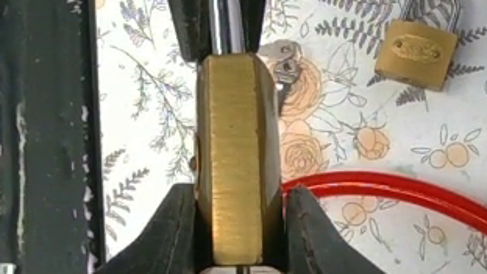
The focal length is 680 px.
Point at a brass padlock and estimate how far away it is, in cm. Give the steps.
Position in the image: (419, 47)
Endpoints: (391, 24), (456, 45)
Span in pixels = √((456 - 391)² + (45 - 24)²) = 68 px
Real span ≈ 3.6 cm
Distance from the camera = focal length · real span / span in pixels = 680 · 3.6 / 68 = 36.0 cm
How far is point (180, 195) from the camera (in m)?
0.134
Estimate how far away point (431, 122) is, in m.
0.355
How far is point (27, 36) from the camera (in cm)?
43.1
